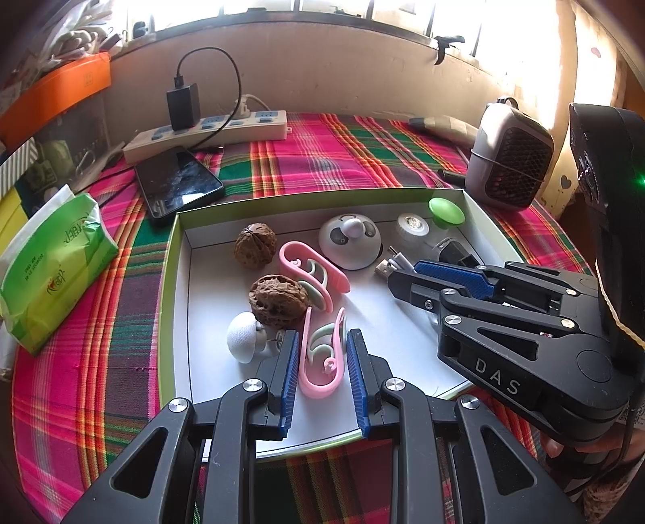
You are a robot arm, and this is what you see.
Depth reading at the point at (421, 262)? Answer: 159 millimeters
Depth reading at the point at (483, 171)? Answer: 222 millimeters
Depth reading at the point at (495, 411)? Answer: 112 millimeters
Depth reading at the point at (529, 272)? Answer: 114 millimeters
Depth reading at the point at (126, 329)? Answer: 123 millimeters
